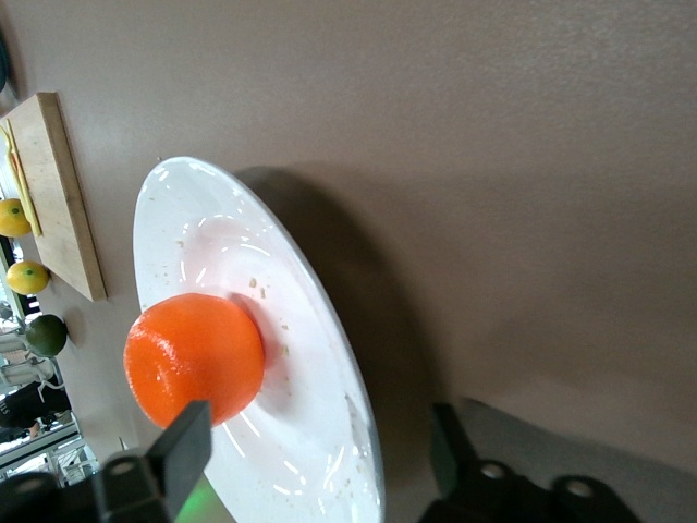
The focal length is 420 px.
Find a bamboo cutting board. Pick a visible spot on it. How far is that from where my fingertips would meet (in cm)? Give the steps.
Where the fingertips would meet: at (323, 416), depth ≈ 16.4 cm
Bamboo cutting board: at (66, 247), depth ≈ 52.8 cm
Ahead = object depth - fingertip depth = 52.8 - 16.4 = 36.4 cm
Right of the fingertips ≈ -34.9 cm
Down from the fingertips ≈ -7.9 cm
Distance = √(ahead² + right² + down²) = √(36.4² + (-34.9)² + (-7.9)²) = 51.0 cm
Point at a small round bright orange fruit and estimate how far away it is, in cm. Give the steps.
Pixel: (194, 348)
Opposite edges: (124, 363), (263, 355)
Size in the image = √((263 - 124)² + (363 - 355)²) = 139 px
Actual size ≈ 7.0 cm
Distance from the camera = focal length · actual size / size in the image = 420 · 7.0 / 139 = 21.2 cm
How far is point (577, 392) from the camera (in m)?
0.117
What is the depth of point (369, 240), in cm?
16.1
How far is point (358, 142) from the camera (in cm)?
15.2
